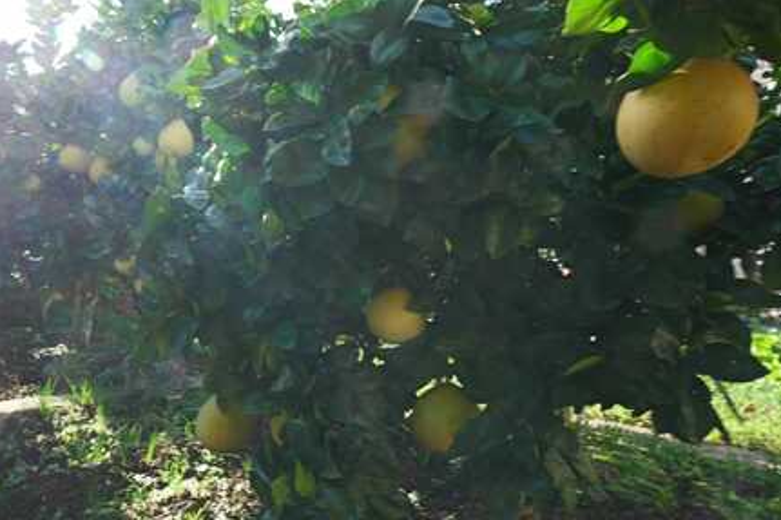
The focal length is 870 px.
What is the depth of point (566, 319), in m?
1.284
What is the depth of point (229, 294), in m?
1.327
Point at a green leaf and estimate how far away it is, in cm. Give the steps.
Location: (727, 363)
Endpoints: (689, 357), (769, 372)
Size in the image = sqrt((769 - 689)^2 + (372 - 357)^2) = 81 px
Actual size ≈ 11.5 cm
Distance from the camera = focal length * actual size / size in the image = 870 * 11.5 / 81 = 123.5 cm
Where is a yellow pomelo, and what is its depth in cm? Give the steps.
Location: (687, 118)
Endpoints: (622, 151), (754, 87)
Size in the image = sqrt((754 - 622)^2 + (151 - 87)^2) = 147 px
Actual size ≈ 15.5 cm
Distance from the camera = focal length * actual size / size in the image = 870 * 15.5 / 147 = 91.7 cm
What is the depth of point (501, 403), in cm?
127.7
